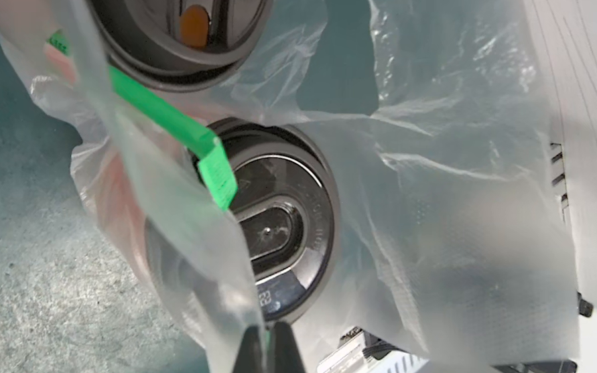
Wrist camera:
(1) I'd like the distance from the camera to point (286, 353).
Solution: 9.0 centimetres, roughly.
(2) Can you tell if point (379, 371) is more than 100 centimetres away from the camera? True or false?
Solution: false
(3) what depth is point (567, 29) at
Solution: Roughly 59.1 centimetres.
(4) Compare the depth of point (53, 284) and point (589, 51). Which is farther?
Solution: It would be point (589, 51).
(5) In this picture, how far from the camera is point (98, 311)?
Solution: Its depth is about 32.8 centimetres.
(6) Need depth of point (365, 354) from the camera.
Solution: 48.5 centimetres, roughly.
